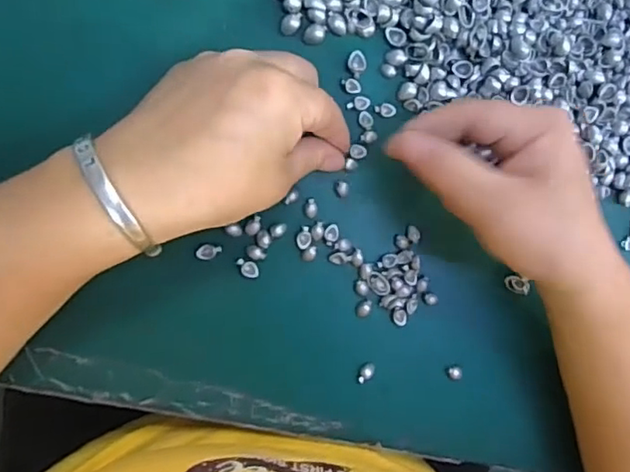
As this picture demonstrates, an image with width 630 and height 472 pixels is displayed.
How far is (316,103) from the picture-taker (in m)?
0.243

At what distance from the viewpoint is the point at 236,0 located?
297mm

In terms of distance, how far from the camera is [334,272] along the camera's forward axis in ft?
1.009

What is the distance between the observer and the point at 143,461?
269mm

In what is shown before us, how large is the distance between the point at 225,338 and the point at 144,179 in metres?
0.113

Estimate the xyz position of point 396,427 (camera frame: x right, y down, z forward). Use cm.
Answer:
(4.8, 10.7, 31.8)

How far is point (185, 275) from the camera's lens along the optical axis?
0.298 metres

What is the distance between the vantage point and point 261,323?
0.306m

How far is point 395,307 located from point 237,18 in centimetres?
18.1

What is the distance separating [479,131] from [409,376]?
0.495ft

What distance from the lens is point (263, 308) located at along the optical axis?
0.306 metres

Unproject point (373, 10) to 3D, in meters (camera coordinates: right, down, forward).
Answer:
(0.033, -0.126, 0.295)

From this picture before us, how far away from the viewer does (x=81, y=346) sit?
299mm

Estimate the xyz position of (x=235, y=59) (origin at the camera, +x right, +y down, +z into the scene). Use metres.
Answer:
(-0.032, -0.075, 0.233)

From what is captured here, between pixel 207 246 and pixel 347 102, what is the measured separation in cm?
10.7

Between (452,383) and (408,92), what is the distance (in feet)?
0.558

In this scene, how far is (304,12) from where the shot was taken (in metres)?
0.295

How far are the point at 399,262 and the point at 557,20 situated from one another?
17.6 cm
